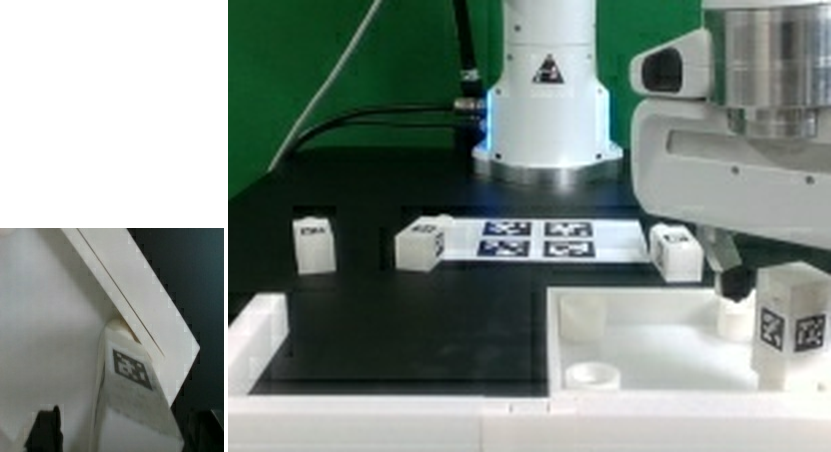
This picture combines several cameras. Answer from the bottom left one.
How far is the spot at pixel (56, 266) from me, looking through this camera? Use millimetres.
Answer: Its depth is about 135 mm.
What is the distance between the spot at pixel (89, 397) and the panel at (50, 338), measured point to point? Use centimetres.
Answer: ~5 cm
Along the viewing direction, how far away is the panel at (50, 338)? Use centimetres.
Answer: The camera is 14 cm from the panel at (50, 338).
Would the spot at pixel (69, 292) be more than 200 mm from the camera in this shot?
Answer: No.
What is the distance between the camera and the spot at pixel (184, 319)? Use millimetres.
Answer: Looks like 150 mm.
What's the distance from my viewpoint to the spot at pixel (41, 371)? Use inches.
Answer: 6 in.
